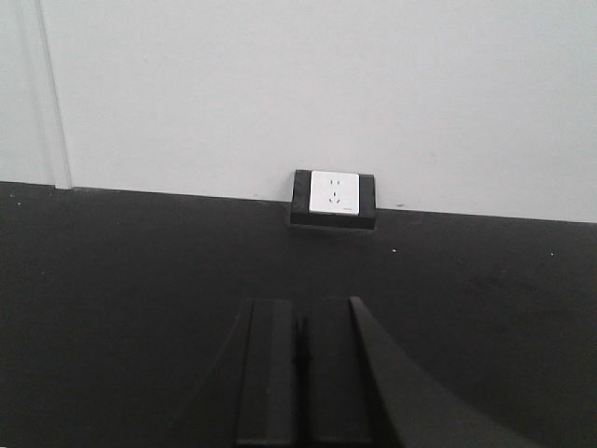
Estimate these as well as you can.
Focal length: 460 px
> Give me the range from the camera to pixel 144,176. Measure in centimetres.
About 85.6 cm.
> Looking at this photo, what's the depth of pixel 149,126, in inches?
About 32.0 in.
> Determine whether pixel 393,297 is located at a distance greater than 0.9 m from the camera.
No.
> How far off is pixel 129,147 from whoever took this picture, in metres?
About 0.831 m.
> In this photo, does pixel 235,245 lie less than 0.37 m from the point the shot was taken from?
No.
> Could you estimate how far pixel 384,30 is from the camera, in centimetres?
About 72.7 cm.
